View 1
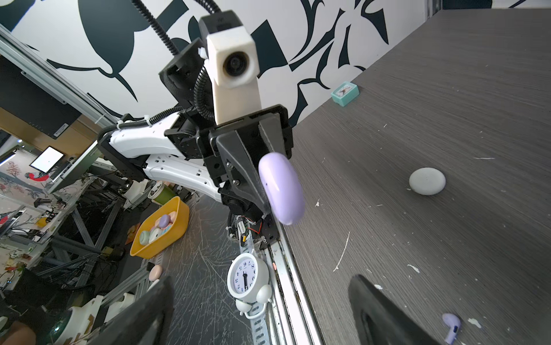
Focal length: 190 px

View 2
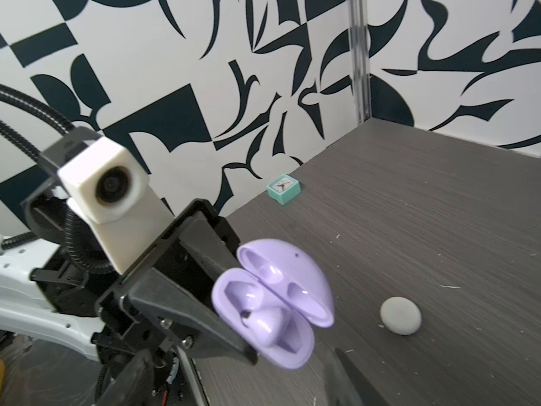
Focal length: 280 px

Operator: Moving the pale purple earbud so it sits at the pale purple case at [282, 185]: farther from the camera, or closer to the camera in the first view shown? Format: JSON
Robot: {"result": "closer"}
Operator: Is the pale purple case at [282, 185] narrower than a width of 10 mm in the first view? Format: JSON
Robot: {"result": false}
